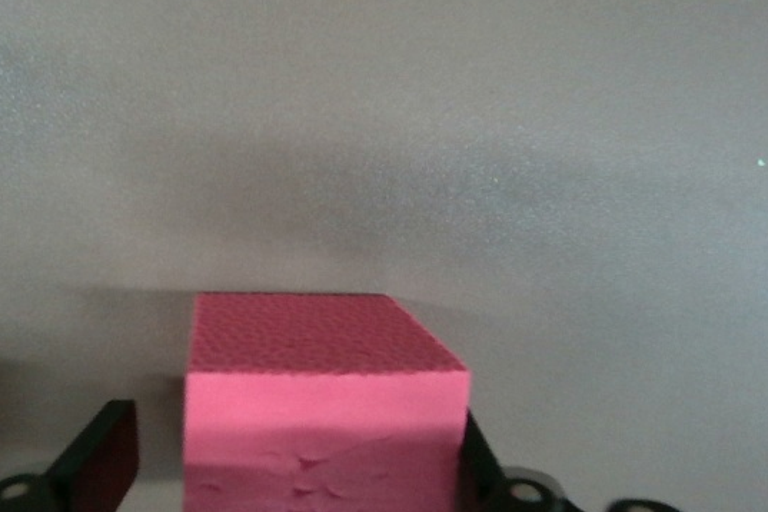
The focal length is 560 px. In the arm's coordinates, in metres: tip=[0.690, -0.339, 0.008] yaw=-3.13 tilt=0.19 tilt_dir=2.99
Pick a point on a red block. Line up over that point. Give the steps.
Red block: at (326, 422)
Spot straight below the gripper: (287, 437)
Error right in the picture ≈ 0.003 m
Error up in the picture ≈ 0.028 m
Picture right, in the arm's axes = (cos(yaw), sin(yaw)) = (cos(-3.13), sin(-3.13)) = (-1.000, -0.012)
Picture up, in the arm's axes = (-sin(yaw), cos(yaw)) = (0.012, -1.000)
Move = error right · picture right + error up · picture up = 0.003 · (-1.000, -0.012) + 0.028 · (0.012, -1.000) = (-0.003, -0.028) m
Target = tip + move = (0.690, -0.339) + (-0.003, -0.028) = (0.687, -0.367) m
Distance to move = √((-0.003)² + (-0.028)²) = 0.028 m
Lined up before the move (within 0.02 m)? 0.028 ≥ 0.02, so no
